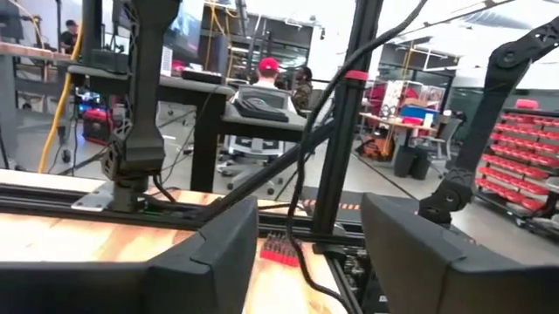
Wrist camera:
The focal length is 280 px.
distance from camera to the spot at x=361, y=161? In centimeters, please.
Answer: 468.8 centimeters
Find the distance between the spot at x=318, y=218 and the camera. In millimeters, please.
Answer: 534 millimeters
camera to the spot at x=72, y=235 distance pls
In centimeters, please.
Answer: 43.7 centimeters
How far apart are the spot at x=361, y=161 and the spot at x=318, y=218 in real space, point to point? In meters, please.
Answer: 4.337 meters
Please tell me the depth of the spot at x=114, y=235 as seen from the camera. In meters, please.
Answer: 0.458 meters
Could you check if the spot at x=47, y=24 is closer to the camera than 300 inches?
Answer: yep
